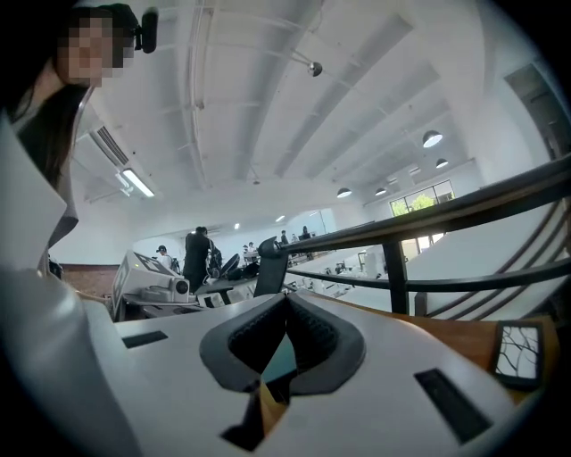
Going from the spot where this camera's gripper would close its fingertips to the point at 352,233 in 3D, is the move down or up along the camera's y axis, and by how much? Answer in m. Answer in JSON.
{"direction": "up", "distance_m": 0.035}

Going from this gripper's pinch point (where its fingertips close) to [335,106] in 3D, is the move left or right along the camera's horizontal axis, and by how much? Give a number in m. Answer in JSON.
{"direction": "right", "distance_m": 1.054}

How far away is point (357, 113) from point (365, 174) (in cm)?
301.6

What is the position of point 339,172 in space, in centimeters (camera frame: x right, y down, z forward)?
(205.5, -220.7, 489.3)

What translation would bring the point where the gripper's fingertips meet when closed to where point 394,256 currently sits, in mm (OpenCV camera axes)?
(372, 41, 278)

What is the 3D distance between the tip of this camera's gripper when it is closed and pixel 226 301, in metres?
1.264

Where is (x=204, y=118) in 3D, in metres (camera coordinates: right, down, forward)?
(-1.525, -2.057, 1.866)

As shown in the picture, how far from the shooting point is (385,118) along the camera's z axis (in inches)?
95.62

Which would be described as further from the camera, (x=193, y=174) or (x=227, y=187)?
(x=227, y=187)

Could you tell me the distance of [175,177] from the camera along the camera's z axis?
2909mm

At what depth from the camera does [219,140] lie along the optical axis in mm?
2559

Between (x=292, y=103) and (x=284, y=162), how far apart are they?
2.041 meters

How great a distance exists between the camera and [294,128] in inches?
113.92

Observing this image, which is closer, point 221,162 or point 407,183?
point 221,162

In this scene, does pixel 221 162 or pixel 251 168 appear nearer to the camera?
pixel 221 162

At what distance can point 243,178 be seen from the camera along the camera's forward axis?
4216 mm

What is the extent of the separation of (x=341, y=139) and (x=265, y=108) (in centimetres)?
242.7

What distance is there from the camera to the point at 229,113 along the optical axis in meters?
2.035

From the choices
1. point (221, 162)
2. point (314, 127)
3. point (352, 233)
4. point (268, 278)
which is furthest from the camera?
point (221, 162)

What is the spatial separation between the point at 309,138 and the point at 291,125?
593mm

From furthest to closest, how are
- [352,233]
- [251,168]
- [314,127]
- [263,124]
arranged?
[251,168] > [314,127] > [263,124] > [352,233]

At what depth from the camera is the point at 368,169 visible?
15.339 feet

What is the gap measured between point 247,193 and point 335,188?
3592 millimetres

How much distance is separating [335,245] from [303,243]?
26.0 cm

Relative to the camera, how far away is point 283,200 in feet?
15.454

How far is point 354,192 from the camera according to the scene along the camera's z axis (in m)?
5.716

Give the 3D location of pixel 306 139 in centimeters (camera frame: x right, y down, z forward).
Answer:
(51.4, -236.3, 318.7)
